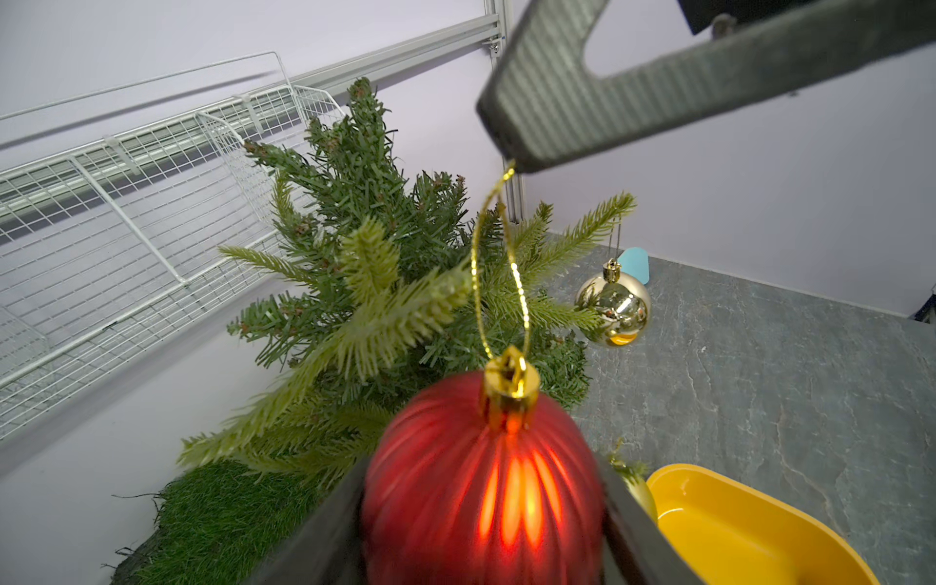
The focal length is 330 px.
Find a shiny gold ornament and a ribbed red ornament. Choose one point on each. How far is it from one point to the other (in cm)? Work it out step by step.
Shiny gold ornament: at (612, 293), depth ≈ 25.3 cm
Ribbed red ornament: at (482, 506), depth ≈ 6.0 cm
Difference across the image ≈ 11.1 cm
Depth difference = 25.3 - 6.0 = 19.3 cm
Total distance = √(difference across the image² + depth difference²) = √(11.1² + 19.3²) = 22.3 cm
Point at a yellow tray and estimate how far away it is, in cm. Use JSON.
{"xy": [746, 539], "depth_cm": 32.0}
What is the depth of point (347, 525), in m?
0.063
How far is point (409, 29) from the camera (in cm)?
53.3
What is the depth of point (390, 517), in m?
0.063
